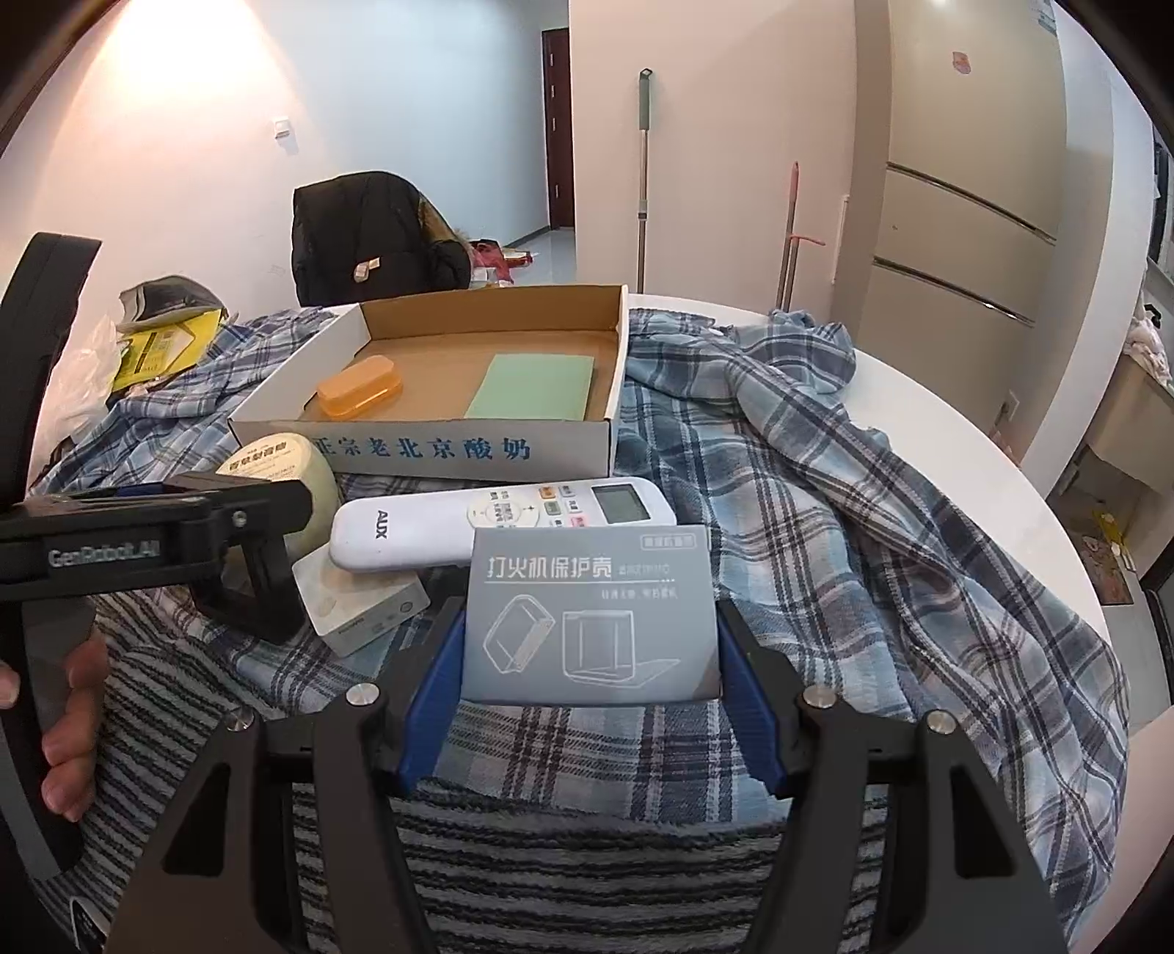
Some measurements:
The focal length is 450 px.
<question>If a photographer sorted just the white remote and the grey card located at (577,614) into near and far layers, would the grey card located at (577,614) go in the foreground or the background?</question>
<answer>The foreground.</answer>
<question>If the camera had to face away from the small white box located at (352,610), which way would it rotate, left or right?</question>
<answer>Right.</answer>
<question>Pulling the white remote toward the side edge of the photo it's closest to: right or left?</question>
<answer>Left.</answer>
<question>With +z pointing forward from the camera, does the grey card located at (577,614) have the lesser z coordinate compared with the white remote?</question>
<answer>Yes.</answer>
